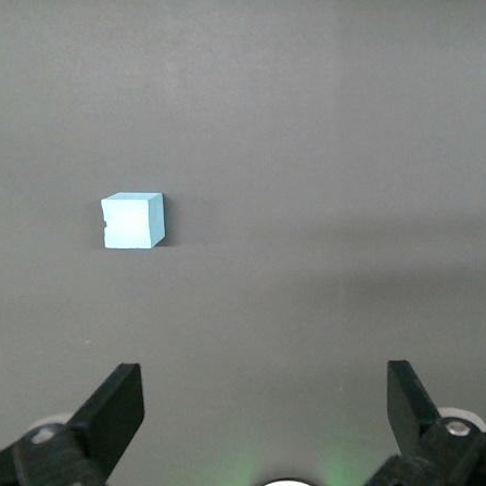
Q: What is the full left/right, up/down, forward/back move of the jaws toward the blue block at (x=133, y=215) in inches? Roughly is fine.
A: Left 7 inches, then up 2 inches, then forward 14 inches
